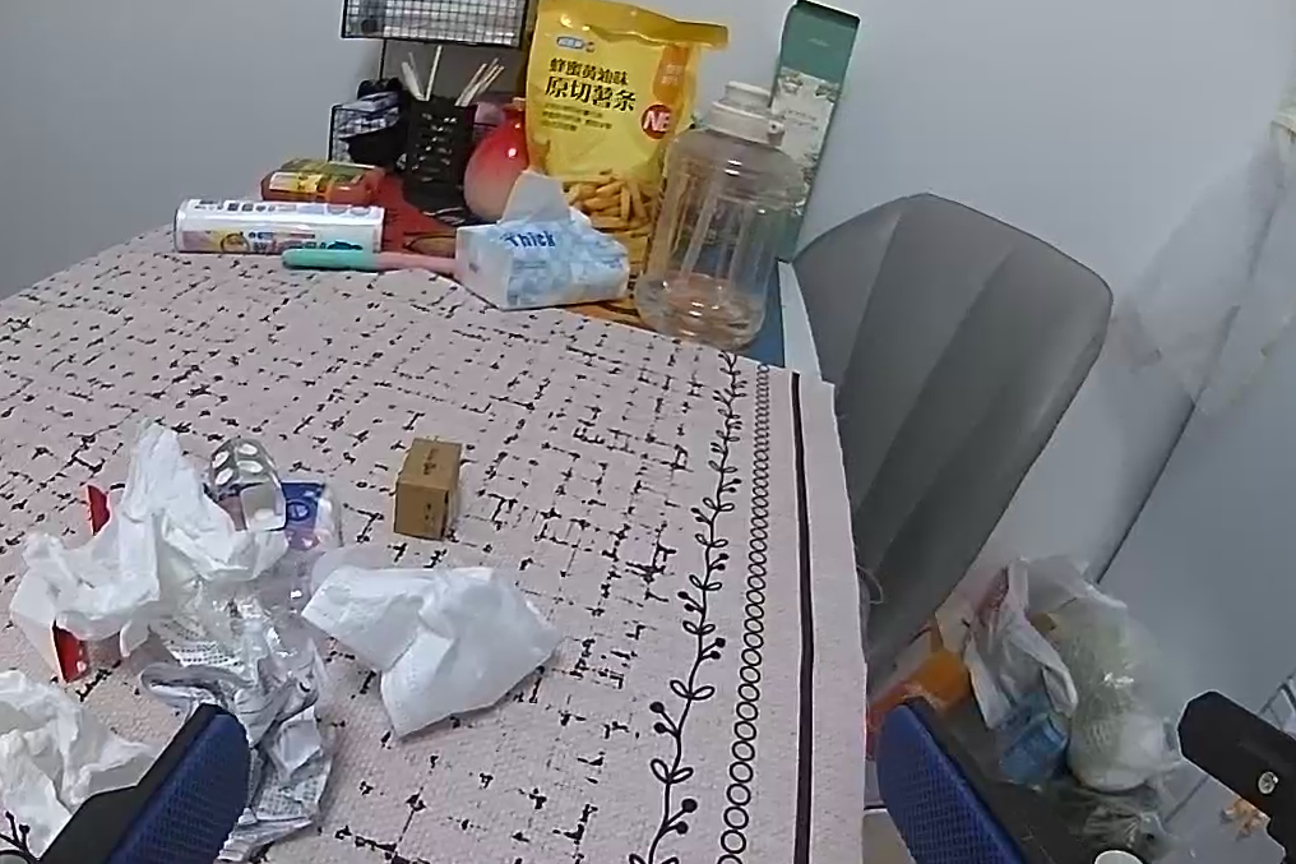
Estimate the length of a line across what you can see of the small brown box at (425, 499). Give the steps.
Physical size: about 5.2 cm
Edge pixels: (422, 537), (431, 439)
Size in pixels = sqrt((431 - 422)^2 + (537 - 439)^2) = 98 px
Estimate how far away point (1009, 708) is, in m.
1.024
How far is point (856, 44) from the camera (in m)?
0.886
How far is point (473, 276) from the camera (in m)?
0.670
